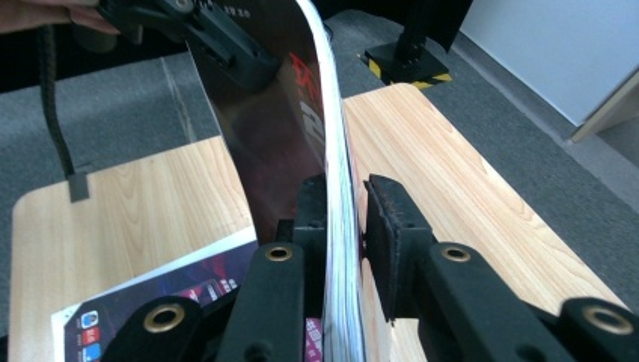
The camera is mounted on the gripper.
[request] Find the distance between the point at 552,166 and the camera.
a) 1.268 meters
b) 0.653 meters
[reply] a
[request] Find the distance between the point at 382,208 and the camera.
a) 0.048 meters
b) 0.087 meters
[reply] b
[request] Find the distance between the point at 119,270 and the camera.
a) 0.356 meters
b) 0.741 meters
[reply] a
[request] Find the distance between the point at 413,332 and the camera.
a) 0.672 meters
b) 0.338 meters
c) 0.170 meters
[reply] b
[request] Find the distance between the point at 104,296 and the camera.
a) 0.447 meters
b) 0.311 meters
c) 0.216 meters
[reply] b
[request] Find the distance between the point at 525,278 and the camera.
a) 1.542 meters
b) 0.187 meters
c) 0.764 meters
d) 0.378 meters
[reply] d
